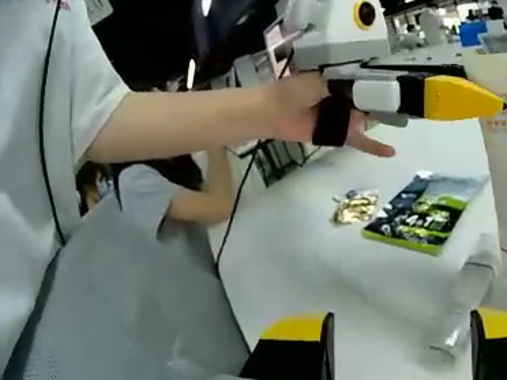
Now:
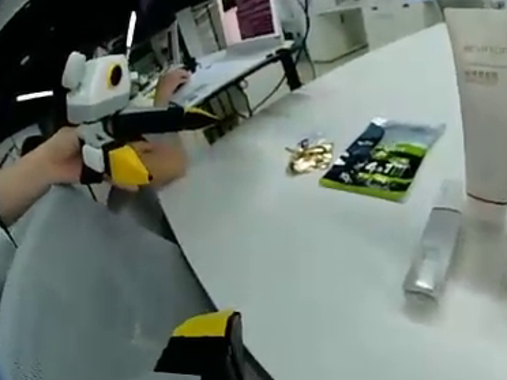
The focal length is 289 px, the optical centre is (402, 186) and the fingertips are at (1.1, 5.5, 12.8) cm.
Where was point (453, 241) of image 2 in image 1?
[481, 298]
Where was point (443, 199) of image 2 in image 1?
[478, 253]
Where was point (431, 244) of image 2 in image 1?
[458, 300]
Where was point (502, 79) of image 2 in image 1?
out of view
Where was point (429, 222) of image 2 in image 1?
[460, 277]
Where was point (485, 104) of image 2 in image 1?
out of view
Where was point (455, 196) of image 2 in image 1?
[490, 251]
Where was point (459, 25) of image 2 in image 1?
[478, 71]
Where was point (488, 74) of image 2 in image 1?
out of view
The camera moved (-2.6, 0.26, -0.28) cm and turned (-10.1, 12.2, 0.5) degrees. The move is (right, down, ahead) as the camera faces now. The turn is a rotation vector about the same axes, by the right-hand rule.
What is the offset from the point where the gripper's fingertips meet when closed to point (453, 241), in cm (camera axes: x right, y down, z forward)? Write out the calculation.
In image 1: (481, 298)
Lens distortion: too large to triangulate
Depth ≈ 22.8 cm
Right of the camera ≈ 4.2 cm
Down from the camera ≈ 4.4 cm
Offset = (right, down, depth) − fingertips = (4.2, 4.4, 22.8) − (1.1, 5.5, 12.8) = (3.1, -1.1, 10.0) cm
Between the fingers? no
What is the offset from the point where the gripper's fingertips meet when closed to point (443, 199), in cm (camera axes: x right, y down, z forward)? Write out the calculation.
In image 1: (478, 253)
Lens distortion: small
With the camera's turn undone = (478, 253) rotated by (10.1, -12.2, -0.5) degrees = (414, 199)
Parallax in x = 414 − 443 = -29 px
Pixels from centre = 414 − 402 = 12 px
Depth = (focal length × move right − pixels from centre × move ahead) ÷ parallax = (289 × (-2.6) − 12 × (-0.28)) ÷ (-29) = (-751.4 − (-3.36)) ÷ (-29) = -748.04 ÷ (-29) = 25.8 cm
Right of the camera = (x − centre x) × depth ÷ focal length = (443 − 402) × 25.8 ÷ 289 = 3.7 cm
Down from the camera = (y − centre y) × depth ÷ focal length = (199 − 186) × 25.8 ÷ 289 = 1.2 cm
Offset = (right, down, depth) − fingertips = (3.7, 1.2, 25.8) − (1.1, 5.5, 12.8) = (2.6, -4.3, 13.0) cm
Between the fingers? no
